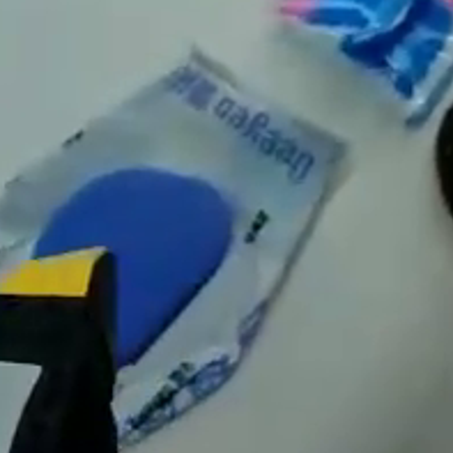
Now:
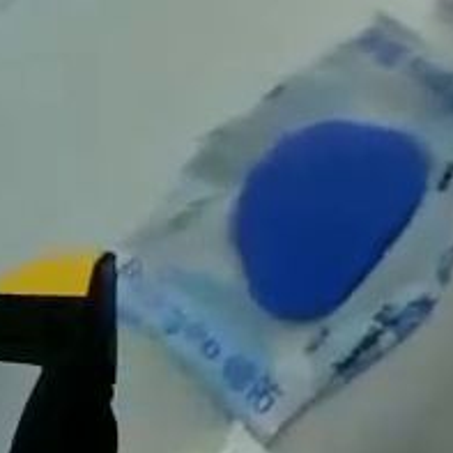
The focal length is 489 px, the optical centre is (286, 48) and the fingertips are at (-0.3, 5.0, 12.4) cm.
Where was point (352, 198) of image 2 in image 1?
[152, 250]
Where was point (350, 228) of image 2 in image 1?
[148, 282]
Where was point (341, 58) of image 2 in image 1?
[148, 100]
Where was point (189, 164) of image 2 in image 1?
out of view
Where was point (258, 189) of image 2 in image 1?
[56, 239]
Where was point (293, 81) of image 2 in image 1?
[96, 125]
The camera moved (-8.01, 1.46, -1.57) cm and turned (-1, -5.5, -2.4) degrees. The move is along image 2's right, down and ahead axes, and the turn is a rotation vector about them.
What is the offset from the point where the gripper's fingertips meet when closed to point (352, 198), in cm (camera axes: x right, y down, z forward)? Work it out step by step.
Match in image 1: (152, 250)
Lens distortion: too large to triangulate
Depth ≈ 22.7 cm
Right of the camera ≈ 3.2 cm
Down from the camera ≈ 7.3 cm
From the fingertips = (right, down, depth) - fingertips = (3.2, 7.3, 22.7) - (-0.3, 5.0, 12.4) = (3.5, 2.3, 10.3) cm
Between the fingers? no
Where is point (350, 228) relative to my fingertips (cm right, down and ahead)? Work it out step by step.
Match in image 1: (148, 282)
Lens distortion: too large to triangulate
Depth ≈ 21.8 cm
Right of the camera ≈ 3.0 cm
Down from the camera ≈ 8.5 cm
From the fingertips = (right, down, depth) - fingertips = (3.0, 8.5, 21.8) - (-0.3, 5.0, 12.4) = (3.3, 3.5, 9.4) cm
Between the fingers? no
